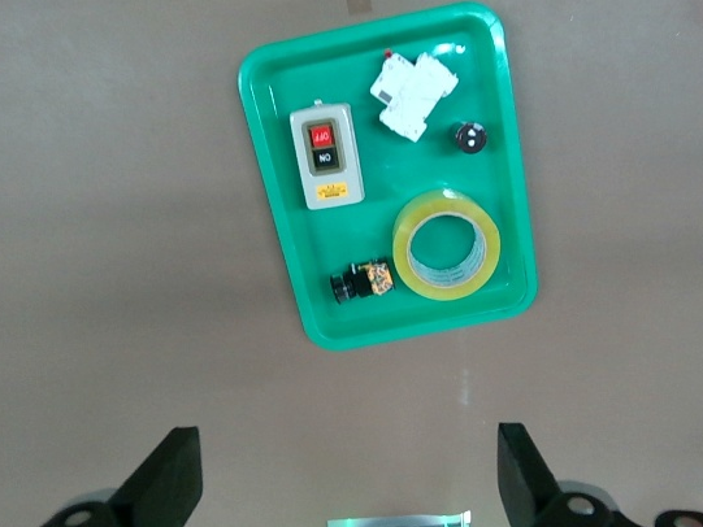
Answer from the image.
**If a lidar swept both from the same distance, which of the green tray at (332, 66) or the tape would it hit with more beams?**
the green tray

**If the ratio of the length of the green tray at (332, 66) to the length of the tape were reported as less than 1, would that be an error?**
yes

